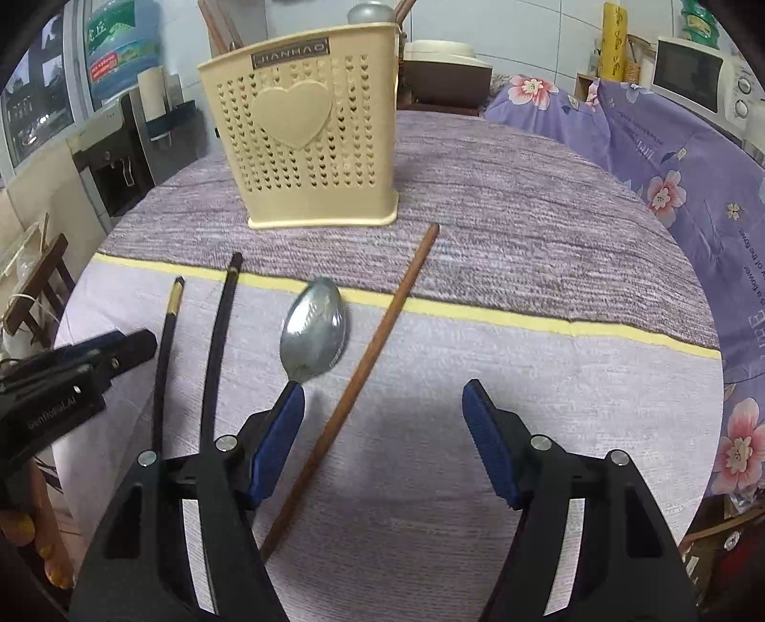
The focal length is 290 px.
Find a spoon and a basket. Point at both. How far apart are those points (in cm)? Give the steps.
Spoon: pixel (314, 329), depth ~ 14.4 cm
Basket: pixel (304, 108), depth ~ 15.5 cm
Gap across the image ~ 14.2 cm
Depth gap = 15.5 - 14.4 = 1.1 cm
Distance = sqrt(gap across the image**2 + depth gap**2) = sqrt(14.2**2 + 1.1**2) = 14.2 cm
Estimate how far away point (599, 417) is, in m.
0.116
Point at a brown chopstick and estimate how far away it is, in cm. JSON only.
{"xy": [280, 527], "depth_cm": 9.4}
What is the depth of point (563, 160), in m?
0.343
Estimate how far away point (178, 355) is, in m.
0.154
